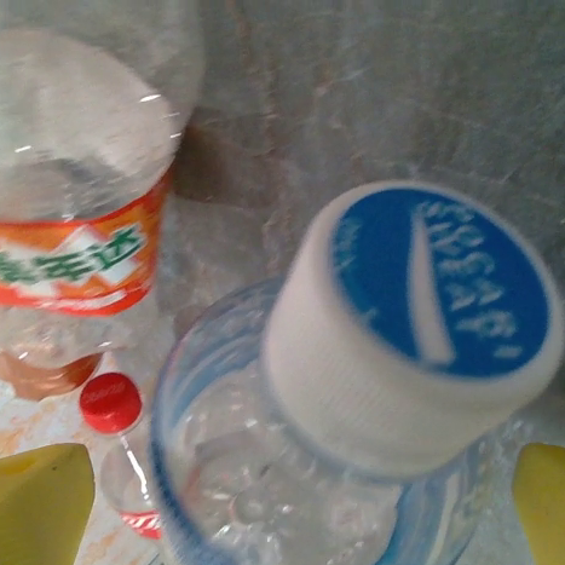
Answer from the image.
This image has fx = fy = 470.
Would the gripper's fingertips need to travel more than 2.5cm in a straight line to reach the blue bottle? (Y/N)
Y

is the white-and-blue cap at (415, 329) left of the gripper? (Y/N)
N

